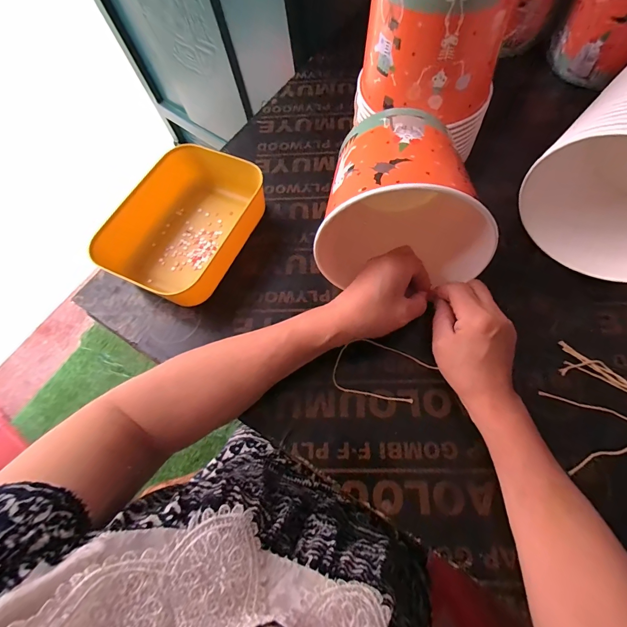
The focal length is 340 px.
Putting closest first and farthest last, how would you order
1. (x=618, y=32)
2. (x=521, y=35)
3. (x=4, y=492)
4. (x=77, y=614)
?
(x=77, y=614), (x=4, y=492), (x=618, y=32), (x=521, y=35)

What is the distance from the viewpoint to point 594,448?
30.6 cm

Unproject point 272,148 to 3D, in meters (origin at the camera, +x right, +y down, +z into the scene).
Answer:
(-0.059, -0.245, 0.487)

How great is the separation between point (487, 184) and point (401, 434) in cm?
33.1

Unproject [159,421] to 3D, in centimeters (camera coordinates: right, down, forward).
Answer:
(-13.1, 9.1, 30.4)

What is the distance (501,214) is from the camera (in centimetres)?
39.5

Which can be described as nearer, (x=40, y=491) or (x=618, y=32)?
(x=40, y=491)

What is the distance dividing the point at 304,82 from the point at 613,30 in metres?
0.437

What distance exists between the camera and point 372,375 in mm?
355

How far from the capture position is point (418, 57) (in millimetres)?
305

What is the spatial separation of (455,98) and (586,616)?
1.464ft

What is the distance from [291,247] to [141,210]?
0.187 m

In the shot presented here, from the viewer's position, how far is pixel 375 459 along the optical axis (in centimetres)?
32.5

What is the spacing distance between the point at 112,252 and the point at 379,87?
0.362m

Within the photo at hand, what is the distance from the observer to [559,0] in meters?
0.452

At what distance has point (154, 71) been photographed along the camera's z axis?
1.038 metres

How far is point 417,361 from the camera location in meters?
0.352

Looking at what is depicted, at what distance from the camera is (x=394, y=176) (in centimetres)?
25.6

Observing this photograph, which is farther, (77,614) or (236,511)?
(236,511)

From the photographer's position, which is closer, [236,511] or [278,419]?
[236,511]

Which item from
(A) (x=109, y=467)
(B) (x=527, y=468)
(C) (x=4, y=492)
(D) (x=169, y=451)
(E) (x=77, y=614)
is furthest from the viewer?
(D) (x=169, y=451)

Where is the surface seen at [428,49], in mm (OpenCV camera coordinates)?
(110, -252, 298)

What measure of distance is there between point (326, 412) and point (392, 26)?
38.2cm
